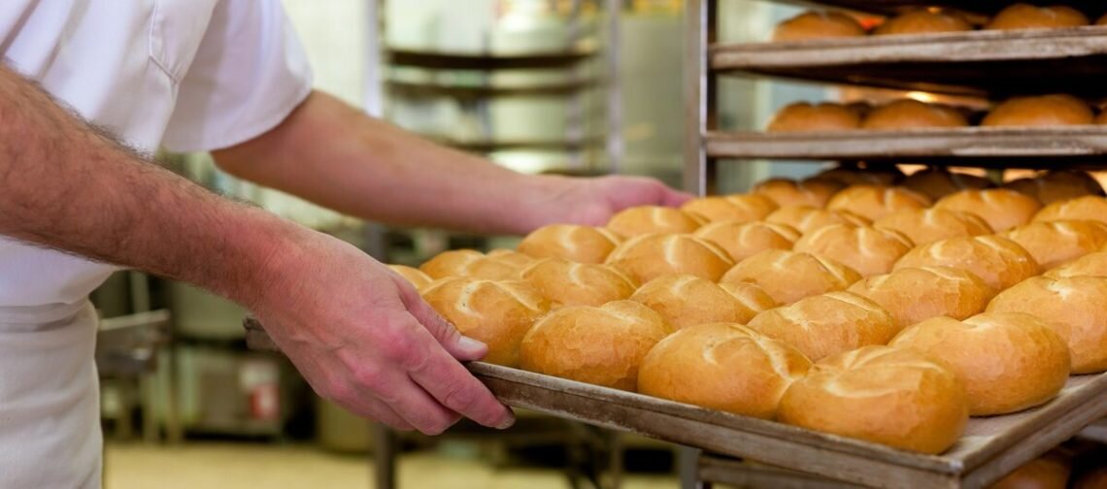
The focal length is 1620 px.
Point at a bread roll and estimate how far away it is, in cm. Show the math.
Location: (880, 400)
Edges: (785, 393), (966, 407)
Size in the image = sqrt((966 - 785)**2 + (407 - 393)**2) = 182 px
Real size ~ 9.5 cm
Depth = focal length * real size / size in the image = 1620 * 9.5 / 182 = 84.6 cm
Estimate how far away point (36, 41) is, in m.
1.099
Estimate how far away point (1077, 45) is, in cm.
120.0
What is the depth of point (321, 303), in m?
0.961
